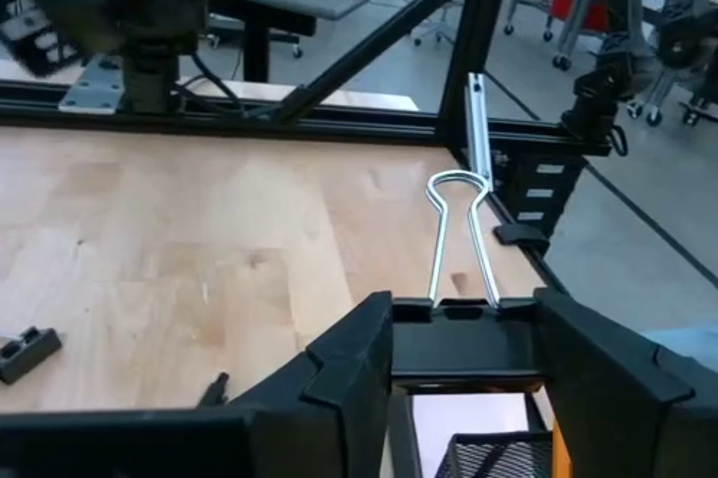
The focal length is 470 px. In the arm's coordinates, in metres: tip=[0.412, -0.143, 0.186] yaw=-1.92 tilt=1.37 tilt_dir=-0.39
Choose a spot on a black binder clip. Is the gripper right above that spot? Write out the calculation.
Black binder clip: at (461, 337)
Going straight down, the gripper lands at: (461, 304)
Error right in the picture ≈ -0.001 m
Error up in the picture ≈ -0.011 m
Picture right, in the arm's axes = (cos(yaw), sin(yaw)) = (cos(-1.92), sin(-1.92)) = (-0.342, -0.940)
Picture up, in the arm's axes = (-sin(yaw), cos(yaw)) = (0.940, -0.342)
Move = error right × picture right + error up × picture up = -0.001 × (-0.342, -0.940) + (-0.011) × (0.940, -0.342) = (-0.010, 0.005) m
New position = tip + move = (0.412, -0.143) + (-0.010, 0.005) = (0.402, -0.138) m
Length of the move = √((-0.010)² + 0.005²) = 0.011 m
Lined up (within 0.02 m)? 0.011 < 0.02, so yes
